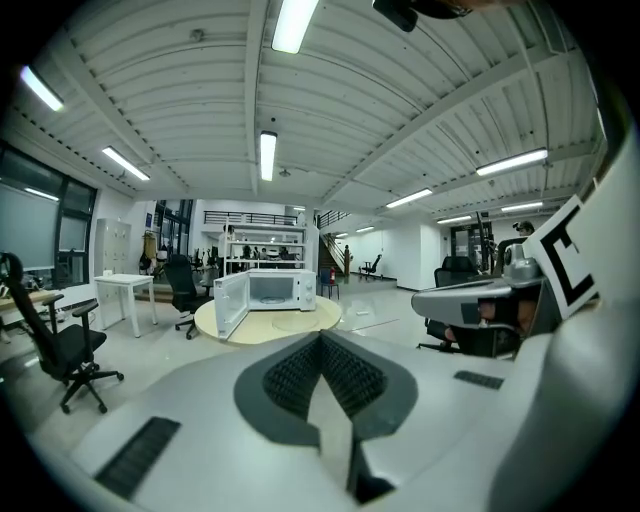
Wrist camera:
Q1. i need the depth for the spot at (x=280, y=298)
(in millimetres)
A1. 1086 millimetres

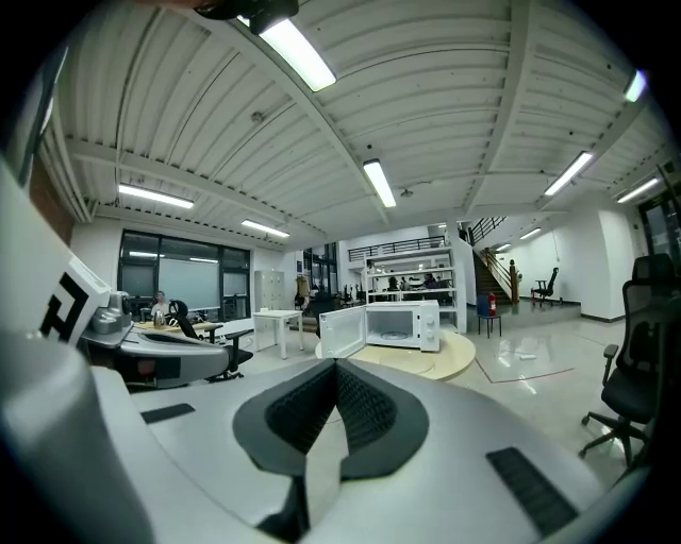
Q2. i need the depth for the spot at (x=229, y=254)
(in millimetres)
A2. 4401 millimetres

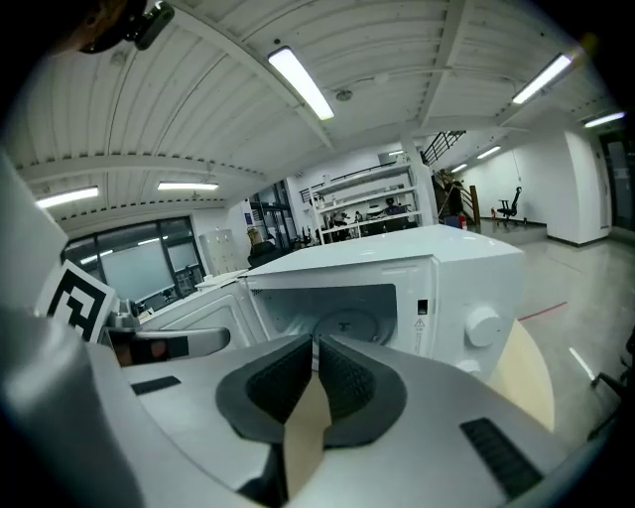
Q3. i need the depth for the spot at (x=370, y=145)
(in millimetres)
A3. 2601 millimetres

